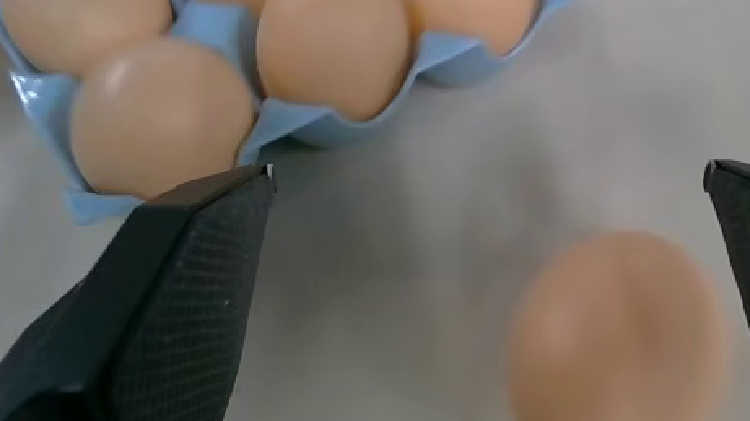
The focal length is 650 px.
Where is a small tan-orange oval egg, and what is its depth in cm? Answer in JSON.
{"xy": [161, 122], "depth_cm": 15.2}
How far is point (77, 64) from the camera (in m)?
0.177
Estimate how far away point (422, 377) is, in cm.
13.4
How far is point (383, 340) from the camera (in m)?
0.142
